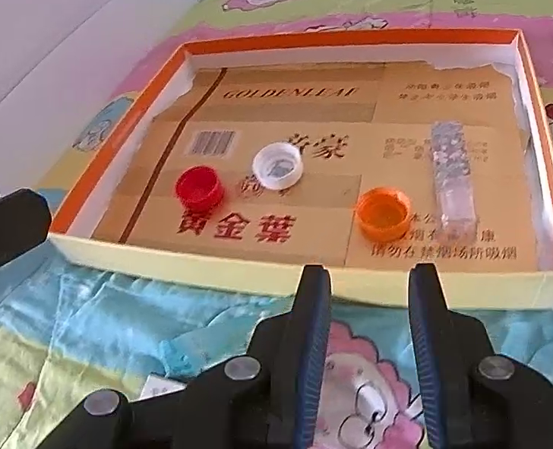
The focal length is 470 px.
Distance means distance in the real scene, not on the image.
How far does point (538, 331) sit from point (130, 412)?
0.629 ft

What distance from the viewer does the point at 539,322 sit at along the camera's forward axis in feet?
0.648

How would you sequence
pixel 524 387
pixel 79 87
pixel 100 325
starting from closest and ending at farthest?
pixel 524 387 < pixel 100 325 < pixel 79 87

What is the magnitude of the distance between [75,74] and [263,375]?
0.425 m

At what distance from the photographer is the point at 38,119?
0.380 metres

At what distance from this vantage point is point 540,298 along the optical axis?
19.3 centimetres

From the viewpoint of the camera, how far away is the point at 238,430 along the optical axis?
72 mm

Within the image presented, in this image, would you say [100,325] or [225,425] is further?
[100,325]

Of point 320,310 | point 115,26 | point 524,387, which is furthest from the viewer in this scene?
point 115,26

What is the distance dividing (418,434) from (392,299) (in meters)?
0.067

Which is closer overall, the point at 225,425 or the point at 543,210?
the point at 225,425

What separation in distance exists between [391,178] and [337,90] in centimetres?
11.0

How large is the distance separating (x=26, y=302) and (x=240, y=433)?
28.0cm

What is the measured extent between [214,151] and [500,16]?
1.015 ft

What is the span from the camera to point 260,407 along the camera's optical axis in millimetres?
78

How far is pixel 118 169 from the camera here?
34.5 centimetres

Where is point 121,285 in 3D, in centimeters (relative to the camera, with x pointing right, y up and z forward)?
(-9.8, -4.0, 28.3)

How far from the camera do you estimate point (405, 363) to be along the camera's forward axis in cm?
20.6

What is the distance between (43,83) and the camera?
1.246 ft

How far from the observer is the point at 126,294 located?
0.910ft

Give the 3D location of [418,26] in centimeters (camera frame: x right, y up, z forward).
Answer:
(13.3, 19.0, 40.3)

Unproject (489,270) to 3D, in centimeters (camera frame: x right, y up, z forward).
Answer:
(10.9, -2.6, 22.4)

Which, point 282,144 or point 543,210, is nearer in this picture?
point 543,210
